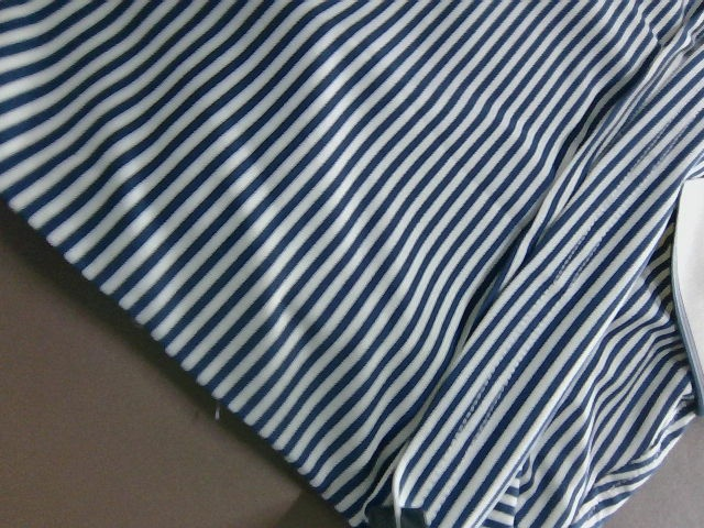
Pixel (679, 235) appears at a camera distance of 0.221 m.
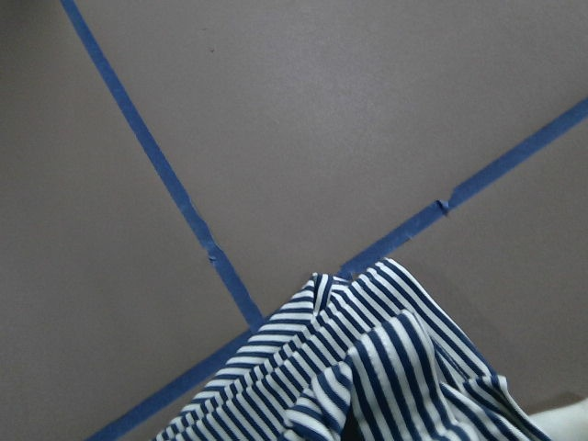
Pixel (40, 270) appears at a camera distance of 0.279 m.
